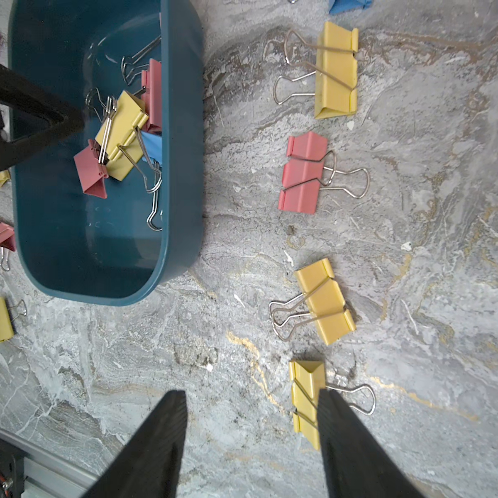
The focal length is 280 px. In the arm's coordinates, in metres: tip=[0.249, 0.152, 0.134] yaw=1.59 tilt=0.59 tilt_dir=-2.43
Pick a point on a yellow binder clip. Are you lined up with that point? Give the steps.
Yellow binder clip: pixel (321, 294)
Going straight down, the gripper lands at: (314, 322)
Gap right in the picture: about 0.003 m
Gap up in the picture: about 0.017 m
Picture right, in the arm's axes = (cos(yaw), sin(yaw)) = (cos(1.59), sin(1.59)) = (-0.019, 1.000)
Picture up, in the arm's axes = (-sin(yaw), cos(yaw)) = (-1.000, -0.019)
Move = gap right * picture right + gap up * picture up = 0.003 * (-0.019, 1.000) + 0.017 * (-1.000, -0.019) = (-0.017, 0.003) m
New position = tip + move = (0.249, 0.152) + (-0.017, 0.003) = (0.232, 0.155) m
Length of the move = sqrt((-0.017)^2 + 0.003^2) = 0.017 m
Lined up (within 0.02 m)? 0.017 < 0.02, so yes
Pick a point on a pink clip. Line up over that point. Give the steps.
Pink clip: pixel (91, 172)
Going straight down, the gripper lands at: (314, 322)
Gap right in the picture: about -0.210 m
Gap up in the picture: about 0.111 m
Picture right, in the arm's axes = (cos(yaw), sin(yaw)) = (cos(1.59), sin(1.59)) = (-0.019, 1.000)
Picture up, in the arm's axes = (-sin(yaw), cos(yaw)) = (-1.000, -0.019)
Move = gap right * picture right + gap up * picture up = -0.210 * (-0.019, 1.000) + 0.111 * (-1.000, -0.019) = (-0.107, -0.212) m
New position = tip + move = (0.249, 0.152) + (-0.107, -0.212) = (0.142, -0.060) m
Length of the move = sqrt((-0.107)^2 + (-0.212)^2) = 0.237 m
Lined up already (within 0.02 m)? 0.237 >= 0.02, so no
